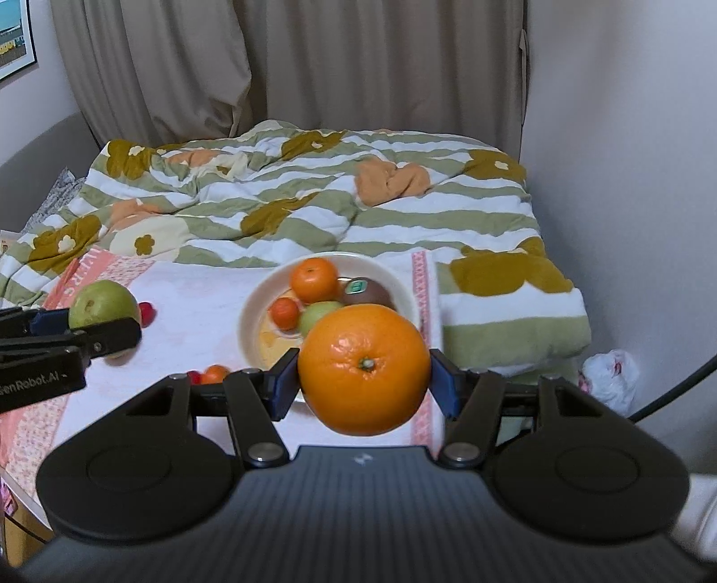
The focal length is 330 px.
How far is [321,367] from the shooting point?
0.377 feet

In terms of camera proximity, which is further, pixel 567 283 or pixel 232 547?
pixel 567 283

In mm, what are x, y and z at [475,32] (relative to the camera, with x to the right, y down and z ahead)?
(446, -948, 997)

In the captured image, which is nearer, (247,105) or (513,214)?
(513,214)

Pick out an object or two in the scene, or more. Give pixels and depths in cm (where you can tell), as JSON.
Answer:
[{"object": "white plastic bag", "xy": [612, 375], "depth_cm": 54.5}, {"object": "tiny orange fruit", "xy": [285, 313], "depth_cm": 35.9}, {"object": "kiwi", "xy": [368, 292], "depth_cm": 35.4}, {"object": "small green fruit", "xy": [319, 314]}, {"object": "white bowl", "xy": [251, 310], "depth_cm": 37.4}]

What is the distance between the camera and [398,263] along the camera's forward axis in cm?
45.8

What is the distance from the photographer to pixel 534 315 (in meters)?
0.482

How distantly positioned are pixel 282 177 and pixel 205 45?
0.727 m

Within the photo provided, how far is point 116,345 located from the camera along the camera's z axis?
0.147 meters

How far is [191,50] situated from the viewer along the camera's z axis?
1.005 meters

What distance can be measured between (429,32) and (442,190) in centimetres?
71.7

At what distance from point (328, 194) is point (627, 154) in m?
0.746

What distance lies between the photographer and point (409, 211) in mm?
855

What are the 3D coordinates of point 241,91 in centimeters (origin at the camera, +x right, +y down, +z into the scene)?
(-47.7, -73.5, 112.8)

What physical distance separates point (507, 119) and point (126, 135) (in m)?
1.819

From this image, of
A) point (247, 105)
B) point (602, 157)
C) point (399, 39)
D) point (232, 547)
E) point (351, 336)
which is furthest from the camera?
point (247, 105)

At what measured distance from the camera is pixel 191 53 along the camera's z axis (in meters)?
1.015

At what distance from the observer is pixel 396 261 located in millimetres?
464
